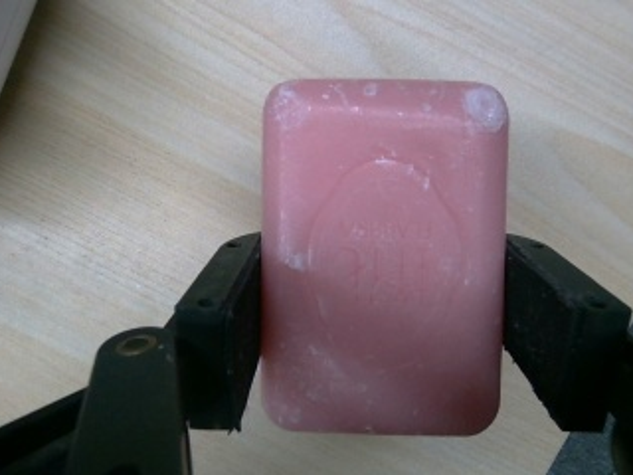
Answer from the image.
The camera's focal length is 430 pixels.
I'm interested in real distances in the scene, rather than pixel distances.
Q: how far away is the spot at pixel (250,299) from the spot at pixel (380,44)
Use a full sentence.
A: The actual distance between the spot at pixel (380,44) and the spot at pixel (250,299) is close to 10.2 cm.
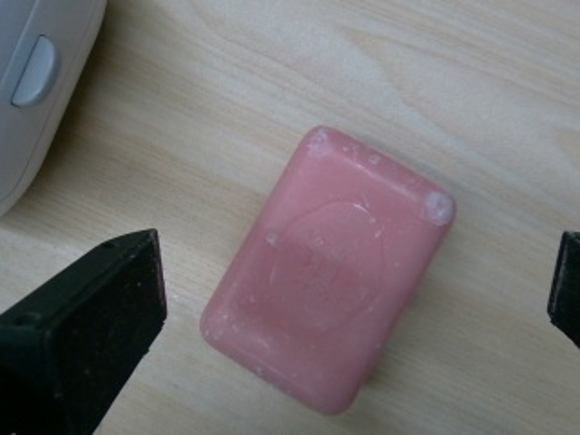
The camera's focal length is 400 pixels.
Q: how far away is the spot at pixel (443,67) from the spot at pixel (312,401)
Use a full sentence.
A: The actual distance between the spot at pixel (312,401) and the spot at pixel (443,67) is close to 12.3 cm.
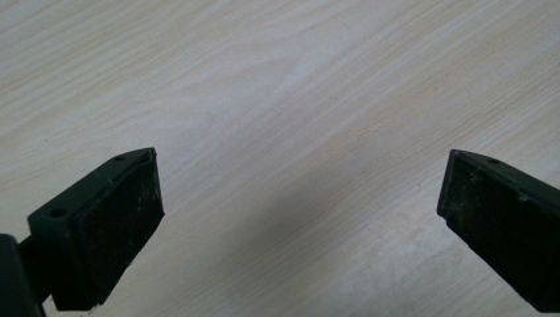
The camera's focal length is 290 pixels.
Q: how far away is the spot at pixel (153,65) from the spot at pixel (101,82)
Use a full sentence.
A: The actual distance between the spot at pixel (101,82) and the spot at pixel (153,65) is close to 3.2 cm.
